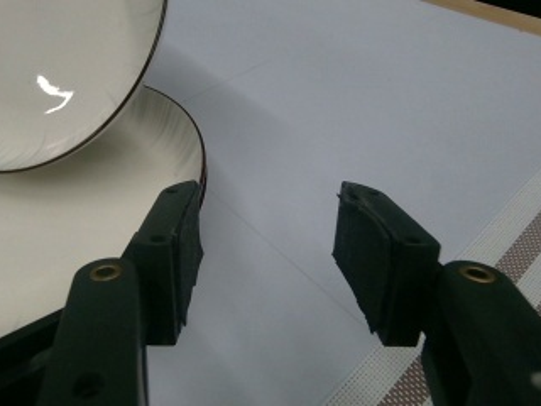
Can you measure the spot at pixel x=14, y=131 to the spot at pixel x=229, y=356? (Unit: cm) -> Approximately 17.7 centimetres
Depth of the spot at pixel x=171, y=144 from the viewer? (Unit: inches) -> Approximately 8.1 inches
